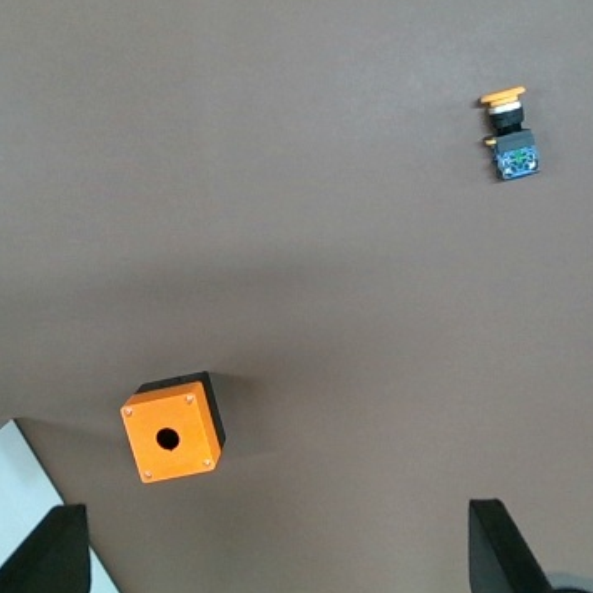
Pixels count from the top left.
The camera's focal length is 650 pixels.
- In the direction the fingers point, how far is the orange box at pixel column 171, row 416 ahead of the jaws?
[A] 416mm [B] 46mm [C] 199mm [D] 95mm
- A
- Operator question: is the orange box at pixel column 171, row 416 on the right of the gripper?
[A] Yes [B] No
- B
